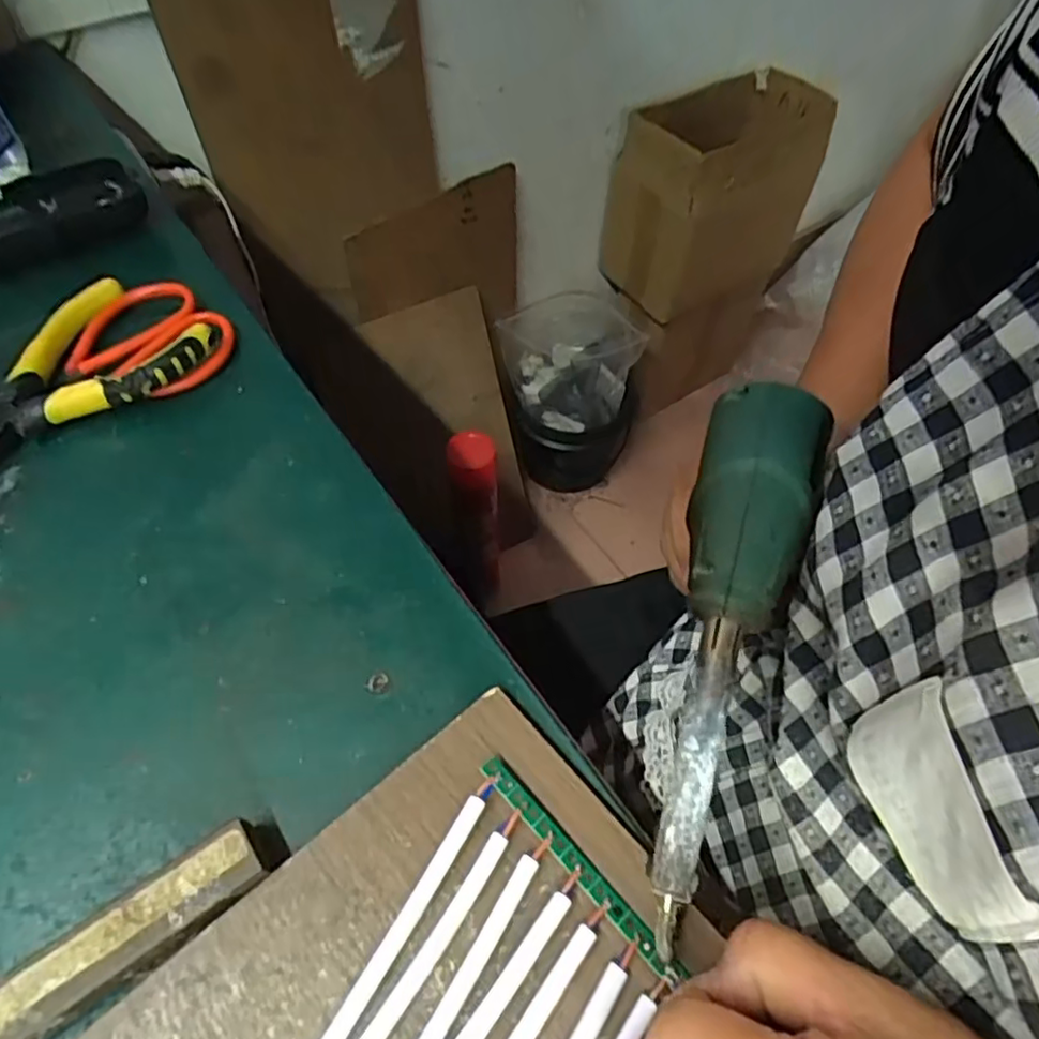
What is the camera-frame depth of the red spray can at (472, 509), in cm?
101.0
